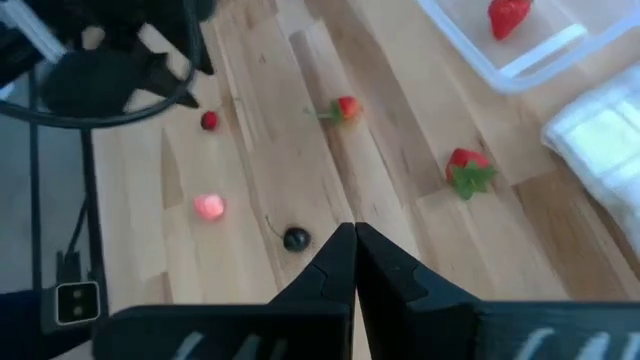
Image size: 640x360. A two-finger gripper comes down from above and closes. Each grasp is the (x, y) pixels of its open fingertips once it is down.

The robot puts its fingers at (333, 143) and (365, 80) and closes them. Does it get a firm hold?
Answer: Yes

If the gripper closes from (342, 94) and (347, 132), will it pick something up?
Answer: Yes

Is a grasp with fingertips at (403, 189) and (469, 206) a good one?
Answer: No

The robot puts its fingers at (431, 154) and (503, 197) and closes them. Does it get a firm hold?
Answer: Yes

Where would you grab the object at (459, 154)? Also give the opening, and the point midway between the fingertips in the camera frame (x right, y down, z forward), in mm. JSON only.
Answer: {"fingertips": [[433, 170], [504, 185]], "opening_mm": 56, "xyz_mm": [116, -3, 269]}

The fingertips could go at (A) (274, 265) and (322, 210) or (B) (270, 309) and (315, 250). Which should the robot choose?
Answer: A

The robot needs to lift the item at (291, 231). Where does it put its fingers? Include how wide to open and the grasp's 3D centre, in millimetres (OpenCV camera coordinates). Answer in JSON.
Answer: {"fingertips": [[297, 264], [302, 218]], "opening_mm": 44, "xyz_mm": [-27, 57, 311]}

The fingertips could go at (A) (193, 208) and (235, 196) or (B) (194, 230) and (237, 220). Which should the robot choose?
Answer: A

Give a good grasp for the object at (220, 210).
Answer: [[209, 228], [219, 187]]

